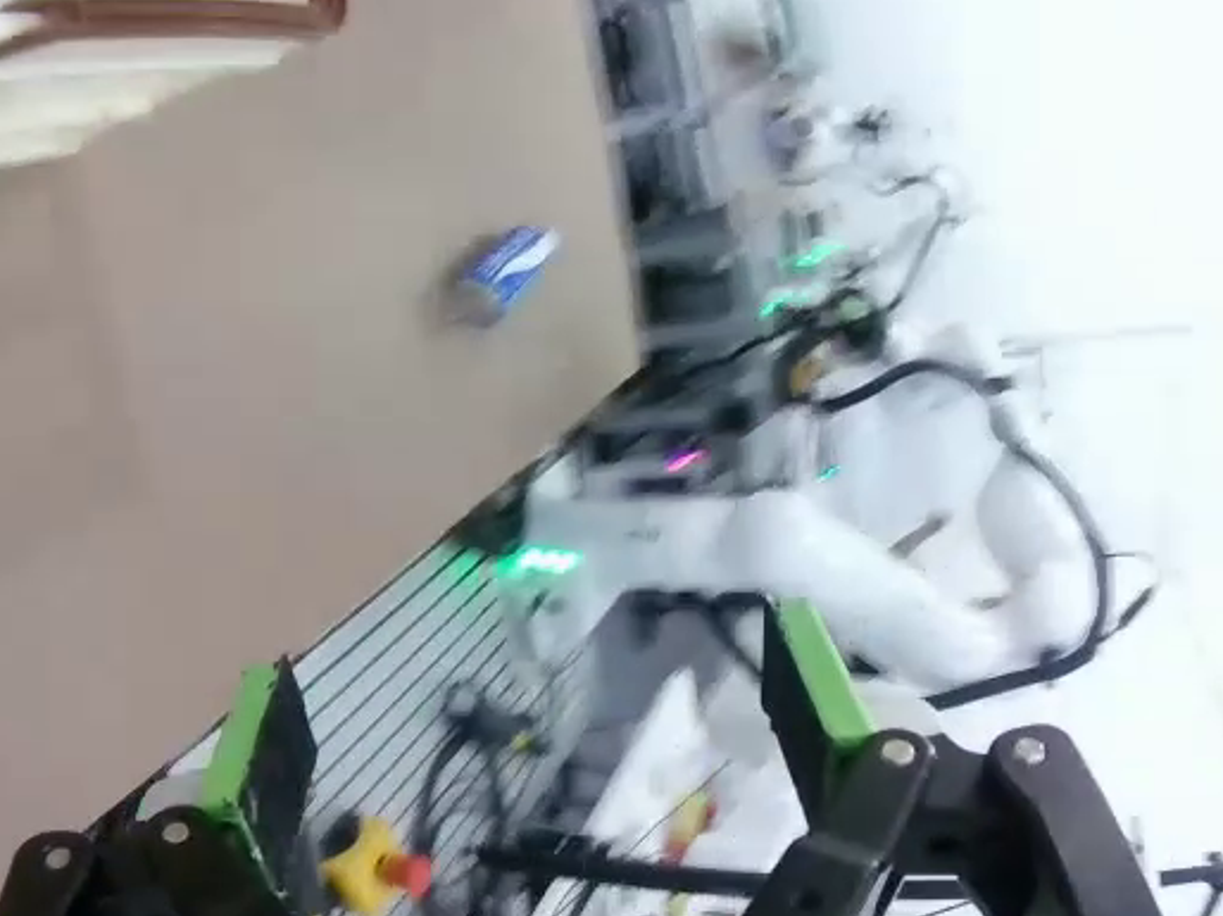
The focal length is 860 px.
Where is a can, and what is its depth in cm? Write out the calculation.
Location: (498, 277)
Edge pixels: (485, 249), (525, 290)
Span in the image = sqrt((525 - 485)^2 + (290 - 249)^2) = 57 px
Physical span ≈ 5.1 cm
Depth = focal length * physical span / span in the image = 860 * 5.1 / 57 = 76.9 cm
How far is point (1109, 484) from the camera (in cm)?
397.6
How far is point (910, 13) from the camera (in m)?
3.73
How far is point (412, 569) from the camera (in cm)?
92.1
